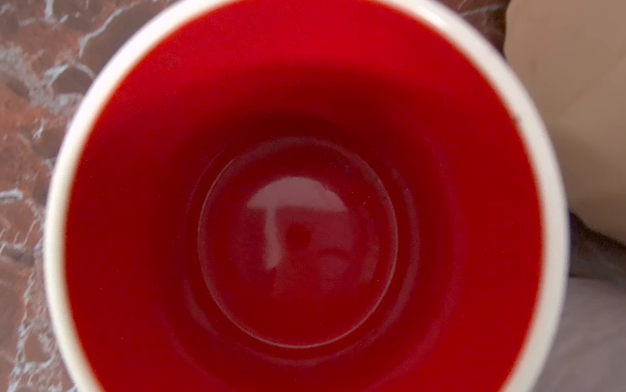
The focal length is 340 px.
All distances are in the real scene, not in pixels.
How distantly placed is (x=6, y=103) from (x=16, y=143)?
0.015m

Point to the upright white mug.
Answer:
(303, 83)

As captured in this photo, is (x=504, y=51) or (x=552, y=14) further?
(x=504, y=51)

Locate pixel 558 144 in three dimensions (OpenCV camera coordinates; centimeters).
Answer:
(7.9, -1.5, 12.1)

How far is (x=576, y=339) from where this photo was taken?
10.1cm

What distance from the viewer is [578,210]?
134 millimetres

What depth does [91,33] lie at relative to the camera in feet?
0.439

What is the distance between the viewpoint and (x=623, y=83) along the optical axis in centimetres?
9.0

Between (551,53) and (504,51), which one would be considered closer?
(551,53)

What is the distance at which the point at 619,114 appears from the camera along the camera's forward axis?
0.093 metres

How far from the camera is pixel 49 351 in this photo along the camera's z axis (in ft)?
0.415

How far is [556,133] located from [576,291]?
0.165ft

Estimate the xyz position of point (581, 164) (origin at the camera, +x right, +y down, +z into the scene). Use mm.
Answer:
(82, -8, 114)

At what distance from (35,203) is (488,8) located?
191 millimetres

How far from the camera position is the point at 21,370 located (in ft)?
0.411

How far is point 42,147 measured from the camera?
13.0 centimetres

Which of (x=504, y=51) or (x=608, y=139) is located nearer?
(x=608, y=139)

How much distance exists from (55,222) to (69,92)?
0.100 metres
